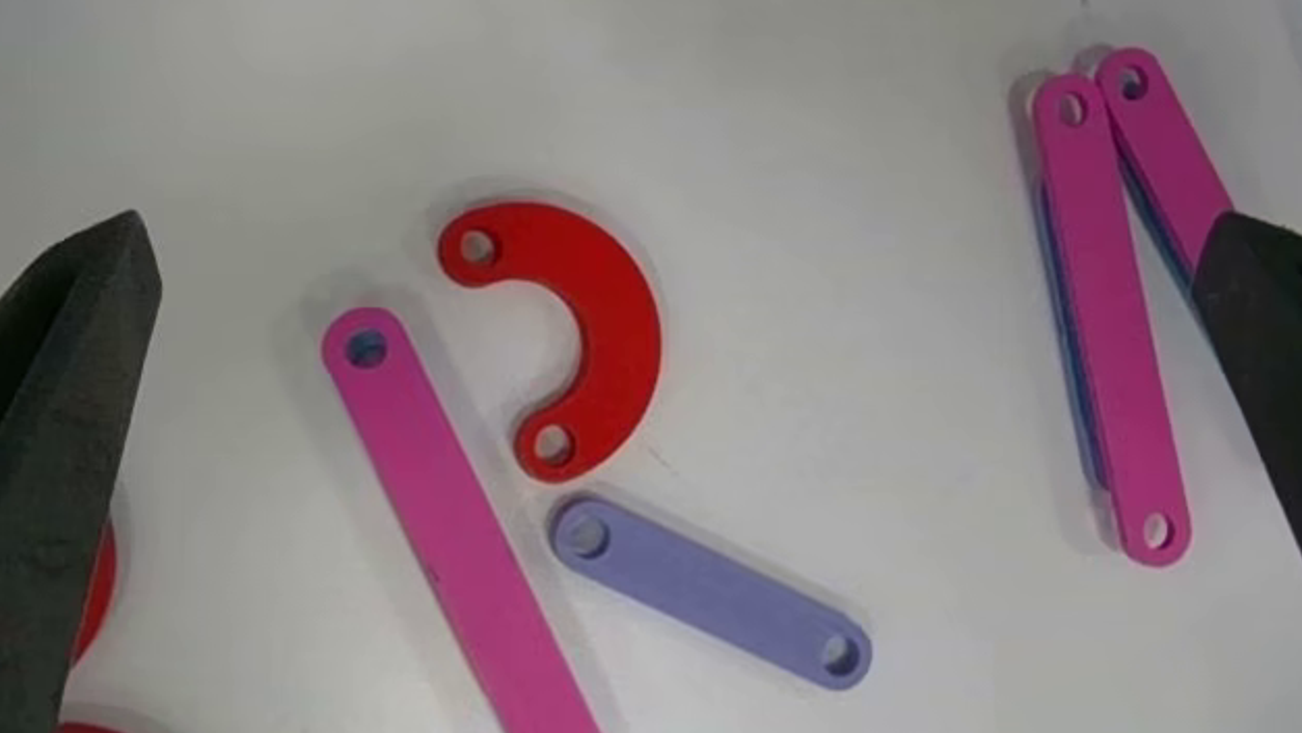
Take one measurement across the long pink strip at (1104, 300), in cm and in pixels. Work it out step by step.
Real span ≈ 13.0 cm
Edge pixels: (1059, 78), (1158, 566)
Apparent span = √((1158 - 1059)² + (566 - 78)²) = 498 px
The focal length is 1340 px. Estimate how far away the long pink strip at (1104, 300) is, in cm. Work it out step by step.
Depth = focal length × real span / apparent span = 1340 × 13.0 / 498 = 35.0 cm
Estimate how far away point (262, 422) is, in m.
0.312
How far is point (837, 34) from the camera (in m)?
0.347
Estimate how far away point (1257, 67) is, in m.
0.373
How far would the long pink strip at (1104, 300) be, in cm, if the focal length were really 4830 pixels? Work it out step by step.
Depth = focal length × real span / apparent span = 4830 × 13.0 / 498 = 126.1 cm
